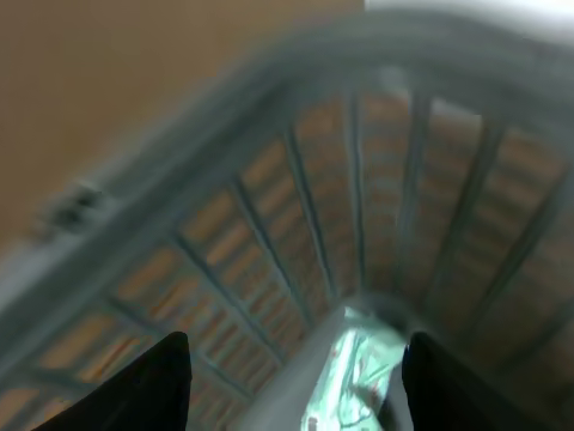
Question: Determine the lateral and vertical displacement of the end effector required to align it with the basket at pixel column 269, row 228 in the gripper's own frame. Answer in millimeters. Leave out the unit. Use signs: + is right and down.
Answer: [-14, 27]

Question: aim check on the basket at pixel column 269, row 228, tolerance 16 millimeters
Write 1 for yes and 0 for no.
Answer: 0

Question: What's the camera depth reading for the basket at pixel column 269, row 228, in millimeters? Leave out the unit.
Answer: 212

